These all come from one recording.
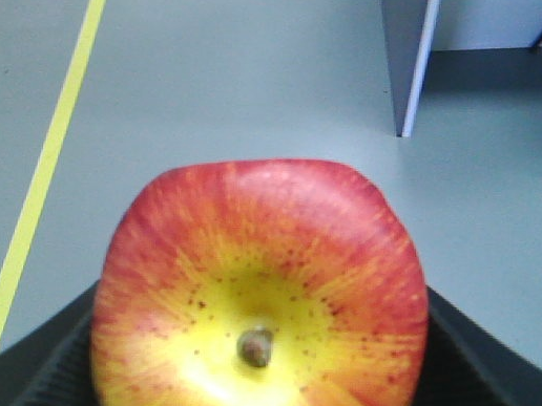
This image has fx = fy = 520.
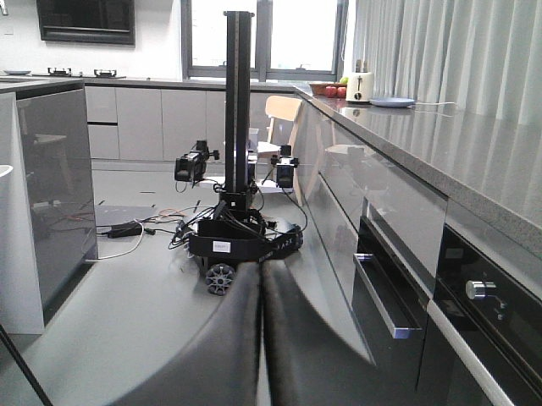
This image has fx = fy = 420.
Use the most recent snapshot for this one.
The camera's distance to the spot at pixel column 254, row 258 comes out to 77.8 inches.
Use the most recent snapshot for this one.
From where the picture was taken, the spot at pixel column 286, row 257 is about 89.9 inches away.
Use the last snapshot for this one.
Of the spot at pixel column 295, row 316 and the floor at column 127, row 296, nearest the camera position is the spot at pixel column 295, row 316.
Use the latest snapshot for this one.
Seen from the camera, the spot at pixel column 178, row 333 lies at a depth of 64.5 inches.
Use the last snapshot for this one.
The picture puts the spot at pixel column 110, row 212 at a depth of 114.5 inches.
